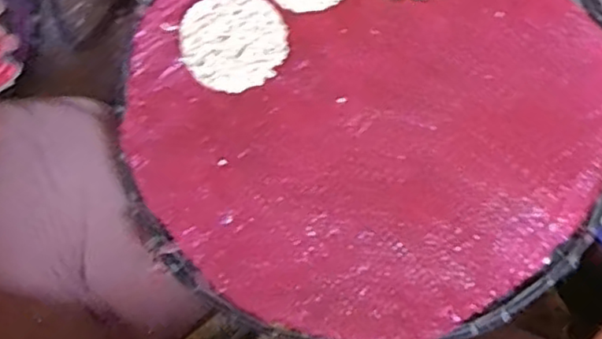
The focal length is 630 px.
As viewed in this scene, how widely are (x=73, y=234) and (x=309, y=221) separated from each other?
18.6cm

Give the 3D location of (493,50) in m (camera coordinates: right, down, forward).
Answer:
(0.146, -0.089, 0.459)

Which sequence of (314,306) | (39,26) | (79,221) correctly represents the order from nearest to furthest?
1. (314,306)
2. (79,221)
3. (39,26)

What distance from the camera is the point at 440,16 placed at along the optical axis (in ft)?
1.546

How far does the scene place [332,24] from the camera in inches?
18.87

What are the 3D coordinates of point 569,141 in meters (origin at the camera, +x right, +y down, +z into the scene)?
(0.192, -0.020, 0.434)

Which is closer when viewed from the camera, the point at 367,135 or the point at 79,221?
the point at 367,135

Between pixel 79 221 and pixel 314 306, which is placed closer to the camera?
pixel 314 306

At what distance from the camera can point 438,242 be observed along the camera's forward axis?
434 mm

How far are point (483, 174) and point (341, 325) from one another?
0.468 feet

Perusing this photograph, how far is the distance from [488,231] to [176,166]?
8.79 inches

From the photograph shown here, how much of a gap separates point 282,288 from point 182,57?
0.184 metres

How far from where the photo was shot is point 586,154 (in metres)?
0.429

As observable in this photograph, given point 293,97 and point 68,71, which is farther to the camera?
point 68,71

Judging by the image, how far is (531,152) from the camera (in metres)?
0.438

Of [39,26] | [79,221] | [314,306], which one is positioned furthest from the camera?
[39,26]

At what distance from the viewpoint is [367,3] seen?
0.480m

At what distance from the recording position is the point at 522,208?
0.431m

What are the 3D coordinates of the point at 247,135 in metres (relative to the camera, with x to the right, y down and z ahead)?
(-0.038, -0.025, 0.465)

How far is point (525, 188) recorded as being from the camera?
0.434 m

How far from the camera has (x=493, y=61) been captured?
0.458 m

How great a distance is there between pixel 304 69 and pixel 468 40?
12.7cm

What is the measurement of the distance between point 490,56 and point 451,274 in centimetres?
16.4
